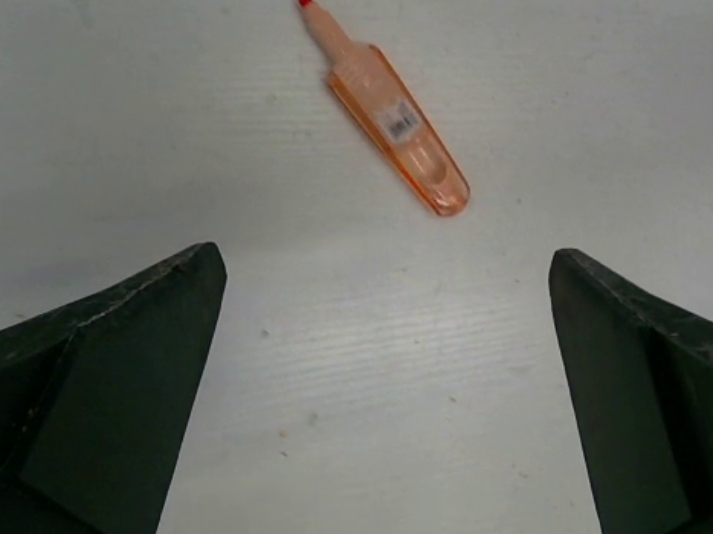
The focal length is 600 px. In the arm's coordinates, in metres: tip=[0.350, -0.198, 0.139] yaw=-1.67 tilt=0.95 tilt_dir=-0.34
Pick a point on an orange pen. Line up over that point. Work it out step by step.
Orange pen: pixel (364, 80)
Where the gripper would land: (309, 236)
Error right in the image ~ 0.020 m
Error up in the image ~ 0.066 m
Image right, in the arm's axes = (cos(yaw), sin(yaw)) = (cos(-1.67), sin(-1.67)) = (-0.099, -0.995)
Image up, in the arm's axes = (-sin(yaw), cos(yaw)) = (0.995, -0.099)
Move = error right * image right + error up * image up = 0.020 * (-0.099, -0.995) + 0.066 * (0.995, -0.099) = (0.064, -0.026) m
New position = tip + move = (0.350, -0.198) + (0.064, -0.026) = (0.414, -0.224) m
Length of the move = sqrt(0.064**2 + (-0.026)**2) = 0.069 m
Lined up before moving (within 0.02 m)? 0.069 >= 0.02, so no
